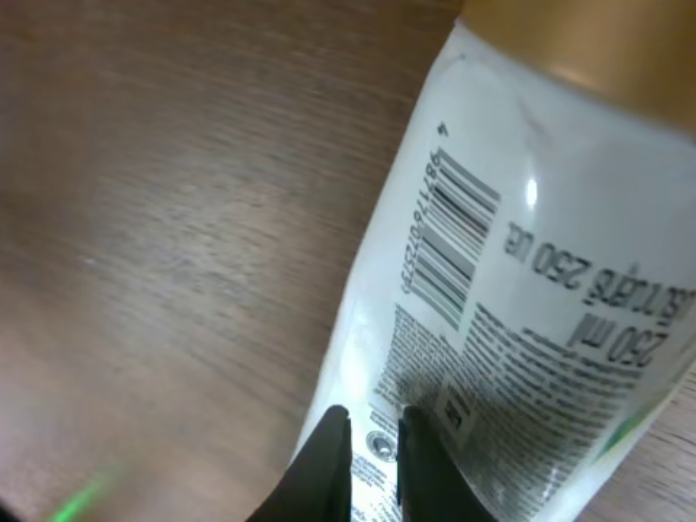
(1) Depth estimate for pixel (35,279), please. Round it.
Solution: 22 cm
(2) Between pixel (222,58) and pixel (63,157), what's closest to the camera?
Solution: pixel (222,58)
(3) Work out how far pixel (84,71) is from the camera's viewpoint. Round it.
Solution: 15 cm
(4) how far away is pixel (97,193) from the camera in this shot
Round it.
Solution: 17 cm
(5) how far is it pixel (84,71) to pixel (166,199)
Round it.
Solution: 4 cm
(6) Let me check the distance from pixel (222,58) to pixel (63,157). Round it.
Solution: 9 cm
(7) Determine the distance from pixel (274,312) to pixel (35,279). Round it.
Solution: 14 cm
